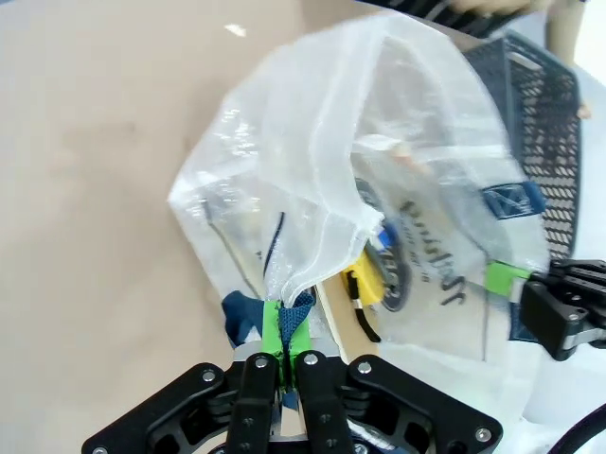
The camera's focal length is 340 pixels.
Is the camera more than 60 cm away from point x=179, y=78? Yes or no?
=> No.
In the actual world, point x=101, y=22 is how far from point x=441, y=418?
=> 42.1 cm.
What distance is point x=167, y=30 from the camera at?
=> 28.9 cm.
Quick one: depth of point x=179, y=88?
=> 30.7 cm.
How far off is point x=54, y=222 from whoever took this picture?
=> 27.9 cm.
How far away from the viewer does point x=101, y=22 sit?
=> 25.9 cm.
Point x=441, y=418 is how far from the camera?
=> 8.1 cm.
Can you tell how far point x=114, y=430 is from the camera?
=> 7.3 cm.
